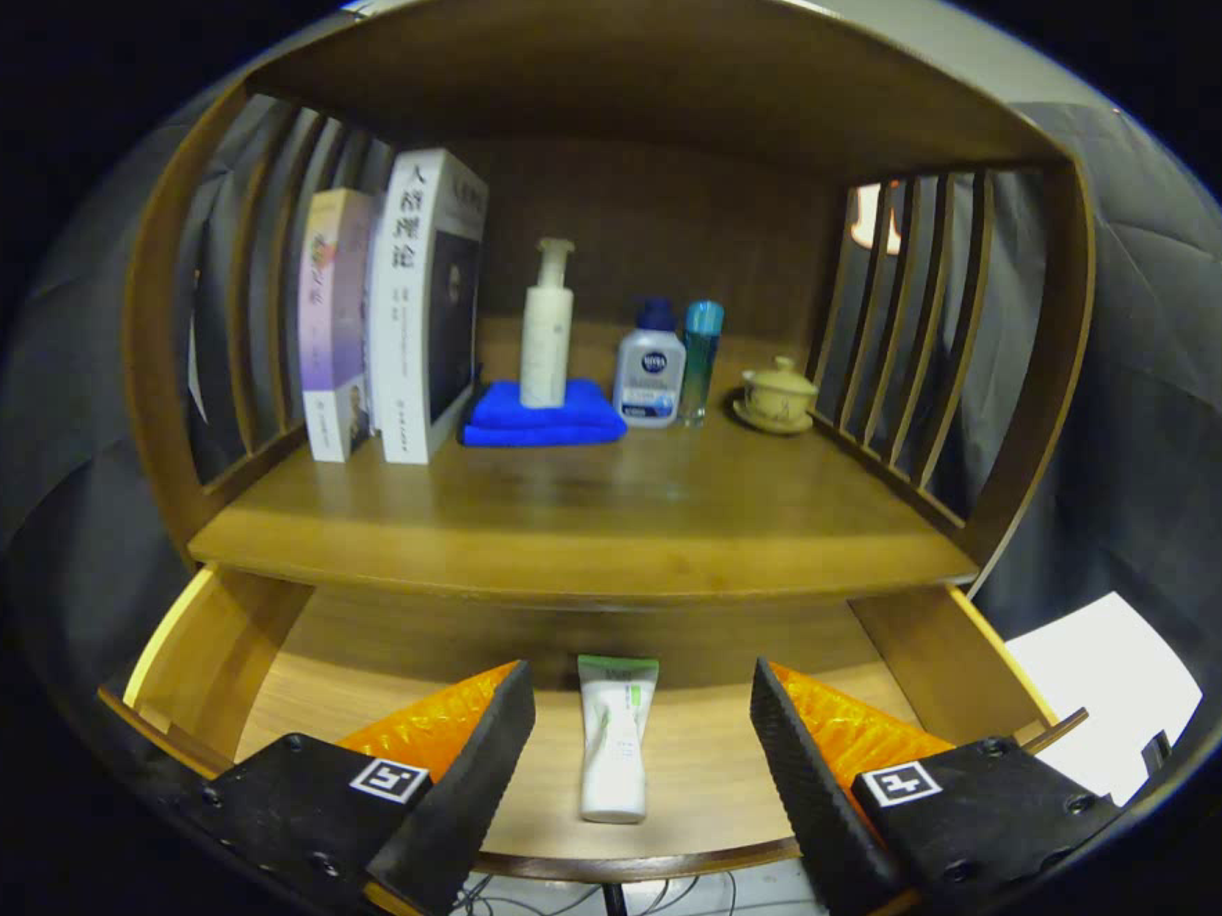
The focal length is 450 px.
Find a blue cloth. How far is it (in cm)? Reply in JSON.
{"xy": [507, 422], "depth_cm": 34.8}
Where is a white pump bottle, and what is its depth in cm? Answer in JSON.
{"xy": [550, 298], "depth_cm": 35.8}
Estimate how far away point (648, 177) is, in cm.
39.1
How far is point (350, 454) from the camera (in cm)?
29.8
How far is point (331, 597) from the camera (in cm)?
29.9
